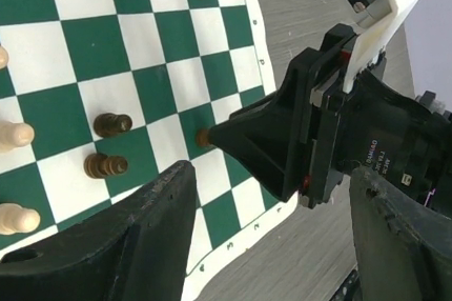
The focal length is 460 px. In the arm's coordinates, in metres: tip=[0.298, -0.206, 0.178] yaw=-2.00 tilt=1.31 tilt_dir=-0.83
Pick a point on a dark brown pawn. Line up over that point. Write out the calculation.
Dark brown pawn: at (113, 123)
Spot straight below the gripper: (25, 188)
Offset right in the picture ≈ 0.039 m
Offset up in the picture ≈ 0.040 m
Picture right, in the arm's axes = (cos(yaw), sin(yaw)) = (cos(-2.00), sin(-2.00)) = (-0.416, -0.909)
Picture up, in the arm's axes = (-sin(yaw), cos(yaw)) = (0.909, -0.416)
Move = offset right * picture right + offset up * picture up = 0.039 * (-0.416, -0.909) + 0.040 * (0.909, -0.416) = (0.020, -0.052) m
New position = tip + move = (0.298, -0.206) + (0.020, -0.052) = (0.318, -0.258) m
Length of the move = sqrt(0.020^2 + (-0.052)^2) = 0.056 m
Lined up before the move (within 0.02 m)? 0.056 >= 0.02, so no
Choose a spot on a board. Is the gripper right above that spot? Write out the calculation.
Board: at (135, 48)
Spot straight below the gripper: (25, 188)
Offset right in the picture ≈ 0.059 m
Offset up in the picture ≈ 0.096 m
Picture right, in the arm's axes = (cos(yaw), sin(yaw)) = (cos(-2.00), sin(-2.00)) = (-0.416, -0.909)
Picture up, in the arm's axes = (-sin(yaw), cos(yaw)) = (0.909, -0.416)
Move = offset right * picture right + offset up * picture up = 0.059 * (-0.416, -0.909) + 0.096 * (0.909, -0.416) = (0.063, -0.094) m
New position = tip + move = (0.298, -0.206) + (0.063, -0.094) = (0.361, -0.300) m
Length of the move = sqrt(0.063^2 + (-0.094)^2) = 0.113 m
Lined up (within 0.02 m)? 0.113 >= 0.02, so no
